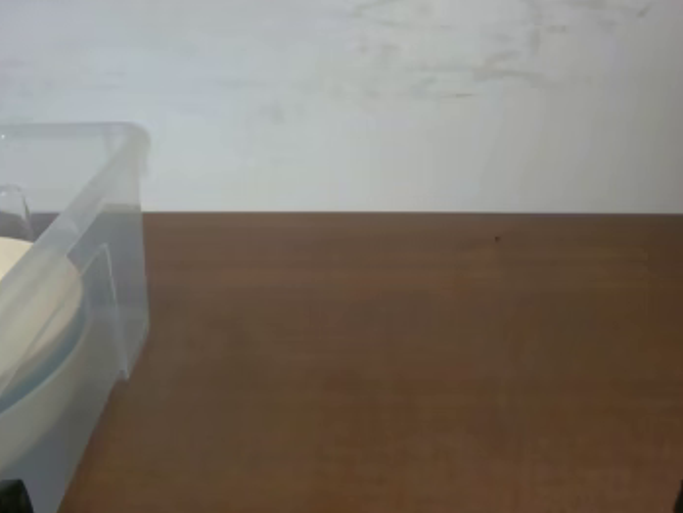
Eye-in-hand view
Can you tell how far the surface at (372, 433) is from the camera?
about 349 millimeters
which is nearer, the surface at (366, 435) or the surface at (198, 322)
the surface at (366, 435)
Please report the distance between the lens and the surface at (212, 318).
about 456 millimeters
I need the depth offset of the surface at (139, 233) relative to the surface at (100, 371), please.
about 54 millimeters
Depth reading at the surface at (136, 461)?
about 331 millimeters
